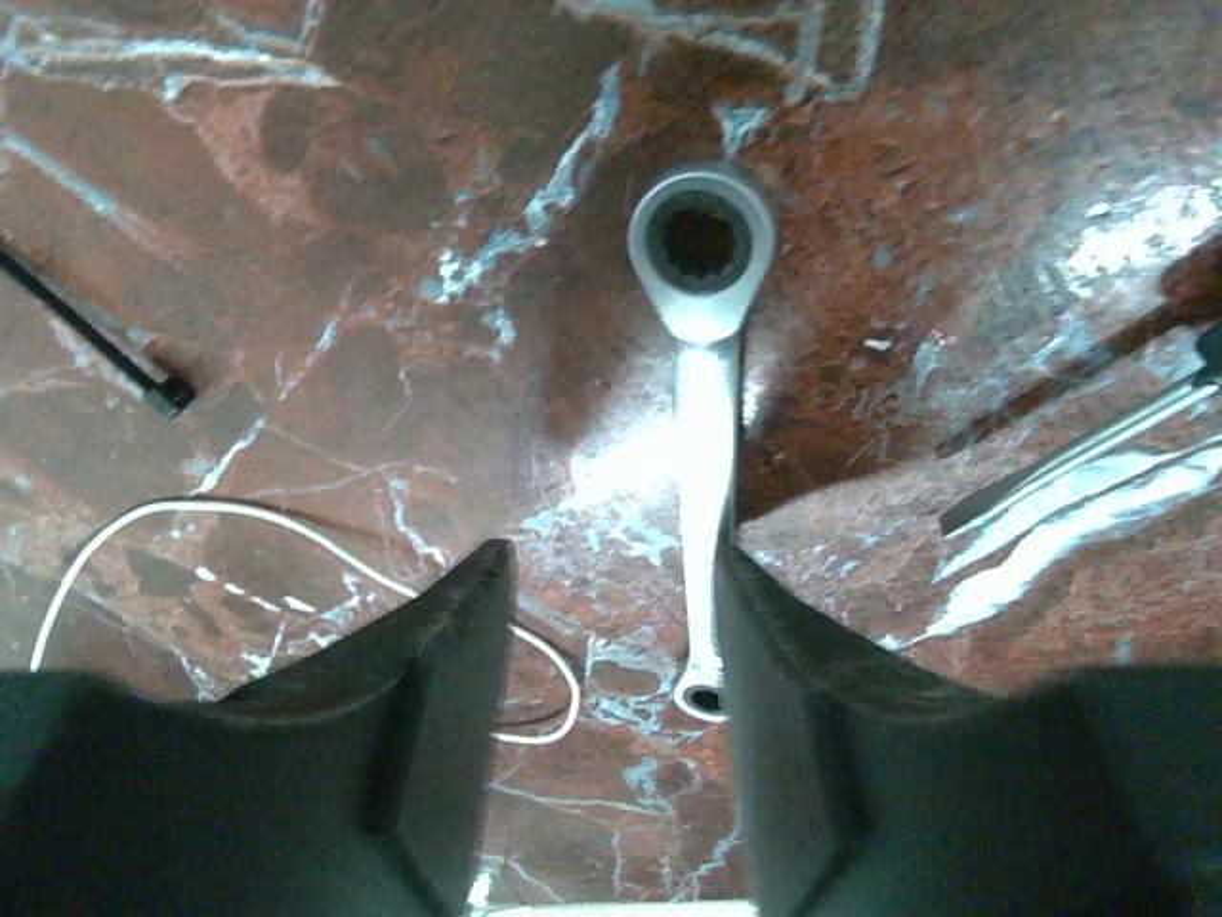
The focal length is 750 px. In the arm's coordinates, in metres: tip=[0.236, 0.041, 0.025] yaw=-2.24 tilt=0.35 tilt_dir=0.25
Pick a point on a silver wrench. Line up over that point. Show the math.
Silver wrench: pixel (701, 230)
Spot straight below the gripper: (609, 504)
Gap right in the picture: about 0.017 m
Gap up in the picture: about 0.064 m
Picture right, in the arm's axes = (cos(yaw), sin(yaw)) = (cos(-2.24), sin(-2.24)) = (-0.620, -0.784)
Picture up, in the arm's axes = (-sin(yaw), cos(yaw)) = (0.784, -0.620)
Move = gap right * picture right + gap up * picture up = 0.017 * (-0.620, -0.784) + 0.064 * (0.784, -0.620) = (0.040, -0.053) m
Target = tip + move = (0.236, 0.041) + (0.040, -0.053) = (0.276, -0.012) m
Distance to move = sqrt(0.040^2 + (-0.053)^2) = 0.066 m
Already lined up (within 0.02 m)? 0.066 >= 0.02, so no
